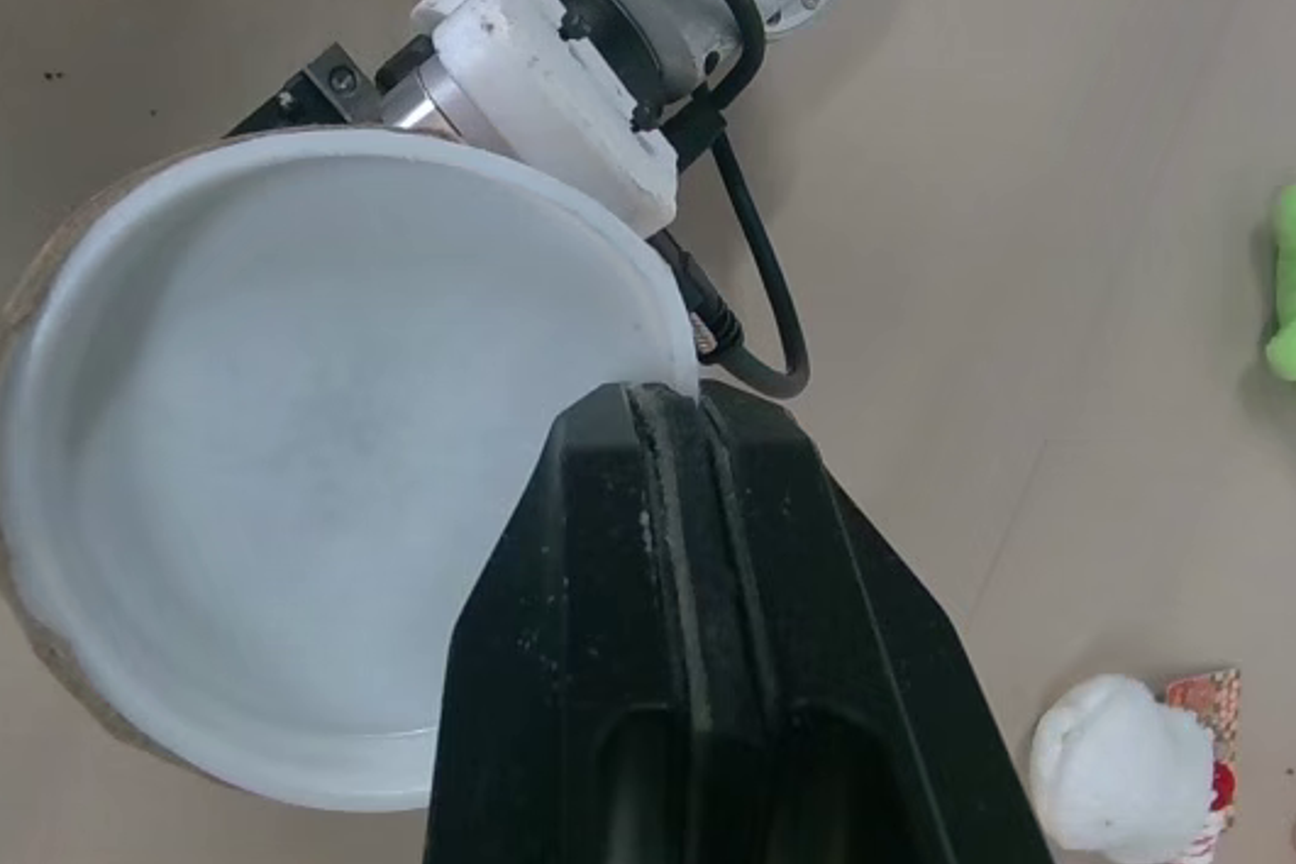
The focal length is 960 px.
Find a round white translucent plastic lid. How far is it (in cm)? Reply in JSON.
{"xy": [294, 372], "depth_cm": 10.3}
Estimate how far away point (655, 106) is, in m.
0.205
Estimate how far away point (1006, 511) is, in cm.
34.4
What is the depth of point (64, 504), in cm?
8.9
